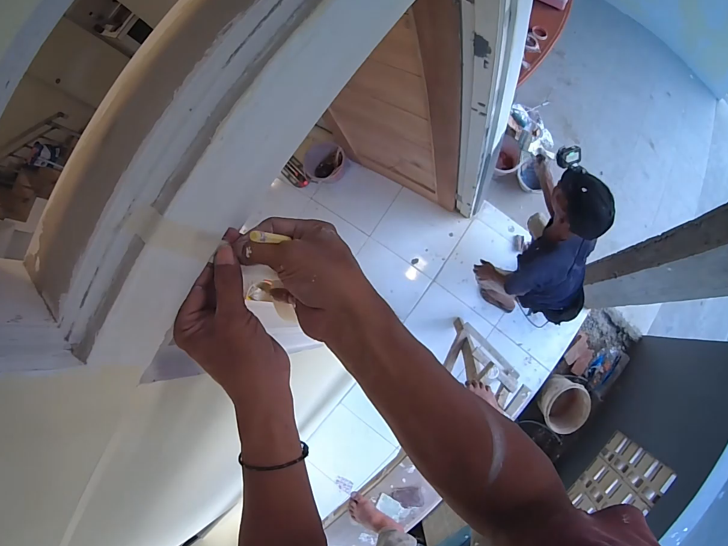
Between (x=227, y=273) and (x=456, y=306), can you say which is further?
(x=456, y=306)

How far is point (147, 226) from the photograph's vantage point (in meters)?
0.21

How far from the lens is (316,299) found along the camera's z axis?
276 mm

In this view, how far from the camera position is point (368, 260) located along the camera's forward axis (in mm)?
2500

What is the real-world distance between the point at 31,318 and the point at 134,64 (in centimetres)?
20.7

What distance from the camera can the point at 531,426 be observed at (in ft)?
7.90

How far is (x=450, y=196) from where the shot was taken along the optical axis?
6.943 ft

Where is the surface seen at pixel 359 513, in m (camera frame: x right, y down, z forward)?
(0.016, 0.864, 1.134)

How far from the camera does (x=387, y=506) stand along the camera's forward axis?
1150mm

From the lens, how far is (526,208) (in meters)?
2.45

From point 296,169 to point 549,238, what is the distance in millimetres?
1923

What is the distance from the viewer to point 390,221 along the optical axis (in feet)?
8.12

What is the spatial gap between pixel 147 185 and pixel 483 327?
2.23 meters

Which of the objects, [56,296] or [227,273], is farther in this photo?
[227,273]

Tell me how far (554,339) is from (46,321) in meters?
2.55

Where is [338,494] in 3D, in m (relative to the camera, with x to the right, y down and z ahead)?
(-0.127, 1.603, 2.348)

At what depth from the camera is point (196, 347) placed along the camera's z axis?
0.27 meters

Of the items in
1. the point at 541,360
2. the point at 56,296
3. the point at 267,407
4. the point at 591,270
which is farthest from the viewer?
the point at 541,360

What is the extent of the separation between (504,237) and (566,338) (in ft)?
2.60

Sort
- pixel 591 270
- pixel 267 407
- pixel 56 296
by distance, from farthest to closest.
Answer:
pixel 591 270
pixel 267 407
pixel 56 296

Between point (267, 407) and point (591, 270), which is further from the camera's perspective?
point (591, 270)

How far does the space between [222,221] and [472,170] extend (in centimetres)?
152.0

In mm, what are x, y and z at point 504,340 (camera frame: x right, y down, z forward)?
(907, 414, 2218)
